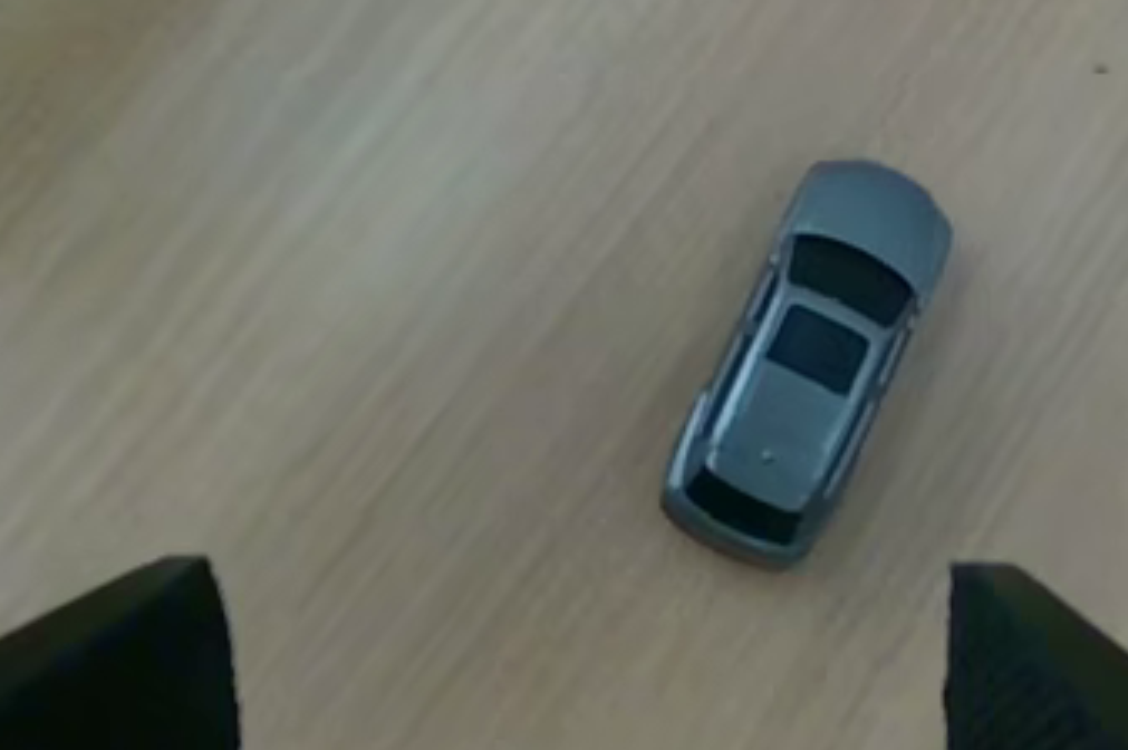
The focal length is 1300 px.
1. What length does the small grey car at x=811, y=363 have, in metres? Round it.
approximately 0.07 meters
